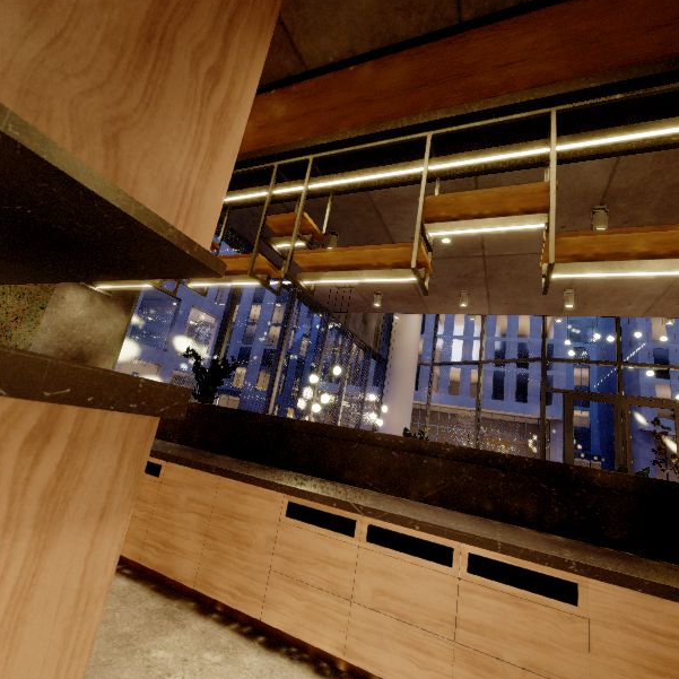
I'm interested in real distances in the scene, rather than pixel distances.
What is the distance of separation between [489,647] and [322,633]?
799mm

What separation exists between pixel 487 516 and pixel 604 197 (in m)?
4.53

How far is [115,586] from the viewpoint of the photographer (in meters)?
2.29

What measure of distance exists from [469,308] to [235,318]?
50619mm

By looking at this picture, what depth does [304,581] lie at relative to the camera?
77.7 inches

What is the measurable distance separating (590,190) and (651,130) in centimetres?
241

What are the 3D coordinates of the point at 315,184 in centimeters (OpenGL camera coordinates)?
(-24, 155, -358)

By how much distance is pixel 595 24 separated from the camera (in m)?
2.55

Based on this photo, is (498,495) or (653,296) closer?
(498,495)

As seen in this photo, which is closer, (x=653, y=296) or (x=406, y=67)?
(x=406, y=67)

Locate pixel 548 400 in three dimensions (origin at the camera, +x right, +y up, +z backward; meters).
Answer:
(20.69, -6.00, -36.05)

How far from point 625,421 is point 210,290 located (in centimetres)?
2705

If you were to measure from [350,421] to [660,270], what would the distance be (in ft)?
153

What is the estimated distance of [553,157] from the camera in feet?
7.99

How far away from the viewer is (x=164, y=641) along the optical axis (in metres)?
1.86

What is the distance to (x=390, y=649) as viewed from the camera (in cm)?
173

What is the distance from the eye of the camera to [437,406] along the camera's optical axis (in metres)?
38.1

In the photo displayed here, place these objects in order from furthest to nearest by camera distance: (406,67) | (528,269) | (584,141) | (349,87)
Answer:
(528,269)
(349,87)
(406,67)
(584,141)

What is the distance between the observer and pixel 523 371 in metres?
34.1

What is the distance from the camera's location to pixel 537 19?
2760 mm

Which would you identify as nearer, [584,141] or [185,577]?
[185,577]

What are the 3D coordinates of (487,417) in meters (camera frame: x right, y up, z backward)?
(16.50, -8.66, -40.62)

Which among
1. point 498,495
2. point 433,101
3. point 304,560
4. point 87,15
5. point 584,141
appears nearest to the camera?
point 87,15
